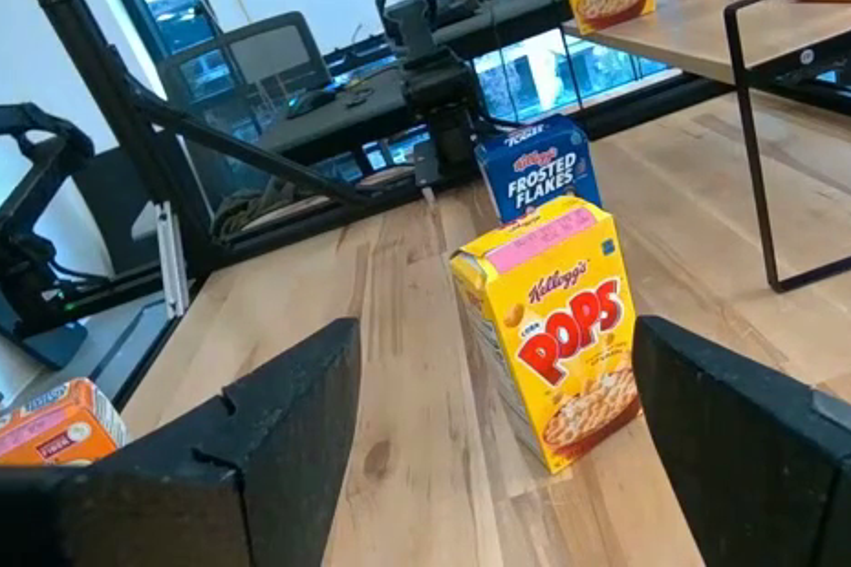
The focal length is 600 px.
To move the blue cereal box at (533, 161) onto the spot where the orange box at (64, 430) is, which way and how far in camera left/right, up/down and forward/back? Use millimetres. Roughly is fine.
left by 241 millimeters, down by 145 millimeters and back by 139 millimeters
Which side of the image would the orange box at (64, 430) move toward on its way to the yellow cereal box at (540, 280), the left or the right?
right
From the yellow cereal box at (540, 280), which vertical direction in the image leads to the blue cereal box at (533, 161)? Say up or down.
up
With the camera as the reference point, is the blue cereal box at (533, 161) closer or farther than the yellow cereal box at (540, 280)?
farther
